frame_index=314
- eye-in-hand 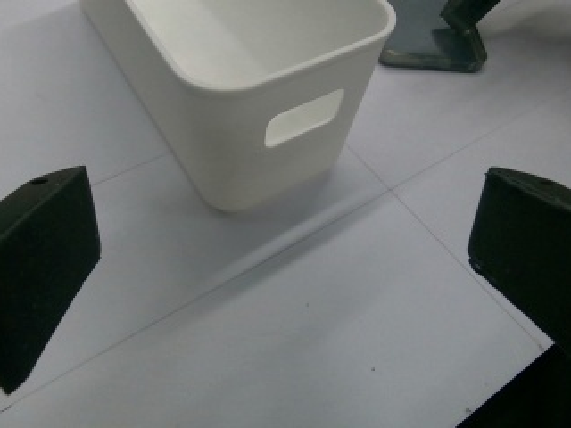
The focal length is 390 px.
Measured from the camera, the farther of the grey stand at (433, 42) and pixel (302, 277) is the grey stand at (433, 42).
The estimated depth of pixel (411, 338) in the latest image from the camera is 19cm.
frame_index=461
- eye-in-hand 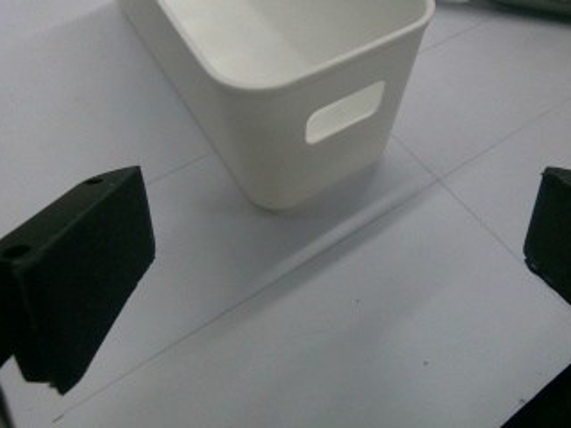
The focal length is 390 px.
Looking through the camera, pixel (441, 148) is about 23cm away.
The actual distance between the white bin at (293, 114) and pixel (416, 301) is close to 11cm.
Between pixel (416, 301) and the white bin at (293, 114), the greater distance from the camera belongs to pixel (416, 301).
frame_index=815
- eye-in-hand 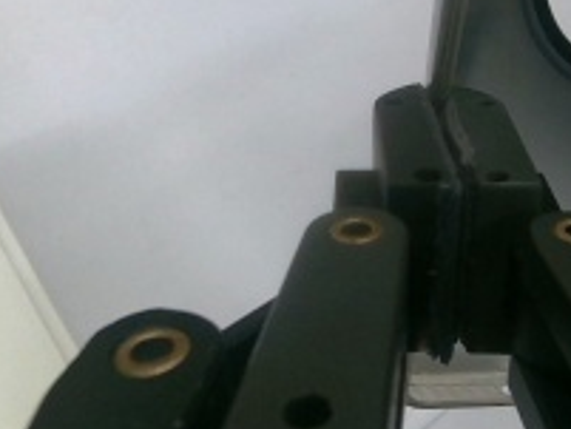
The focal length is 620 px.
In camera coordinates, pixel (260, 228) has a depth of 26cm.
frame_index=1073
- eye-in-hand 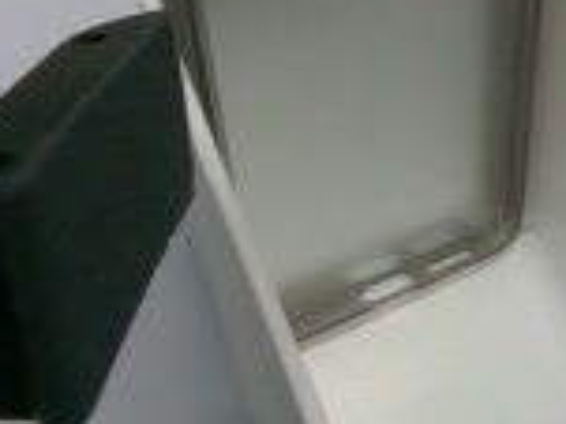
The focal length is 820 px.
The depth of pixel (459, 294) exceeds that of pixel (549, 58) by 3cm.
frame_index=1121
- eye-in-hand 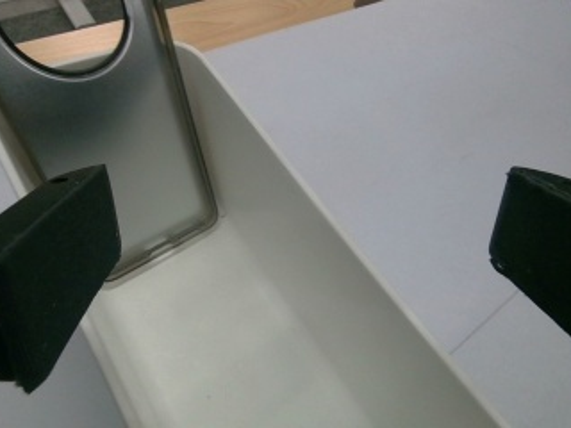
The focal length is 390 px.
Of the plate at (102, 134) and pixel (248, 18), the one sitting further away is pixel (248, 18).
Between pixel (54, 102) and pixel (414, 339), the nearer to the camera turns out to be pixel (414, 339).
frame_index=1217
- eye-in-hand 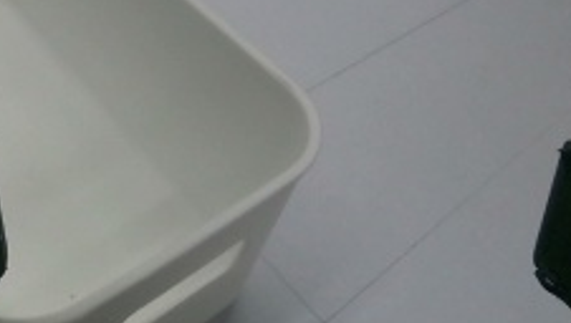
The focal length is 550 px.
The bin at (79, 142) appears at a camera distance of 23cm.
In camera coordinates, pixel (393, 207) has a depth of 25cm.
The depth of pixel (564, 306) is 24cm.
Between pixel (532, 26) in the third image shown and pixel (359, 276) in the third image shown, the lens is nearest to pixel (359, 276) in the third image shown.
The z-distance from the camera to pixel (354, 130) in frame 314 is 26cm.
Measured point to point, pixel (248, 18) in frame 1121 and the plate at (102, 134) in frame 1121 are 28cm apart.
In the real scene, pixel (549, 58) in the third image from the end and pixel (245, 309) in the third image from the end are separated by 10cm, point to point.
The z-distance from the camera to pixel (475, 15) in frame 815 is 11cm.
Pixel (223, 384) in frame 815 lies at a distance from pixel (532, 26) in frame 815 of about 9cm.
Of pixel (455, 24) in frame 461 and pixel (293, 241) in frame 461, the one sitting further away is pixel (455, 24) in frame 461.
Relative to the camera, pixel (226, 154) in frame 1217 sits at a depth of 19cm.
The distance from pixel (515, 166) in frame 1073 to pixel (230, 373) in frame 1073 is 9cm.
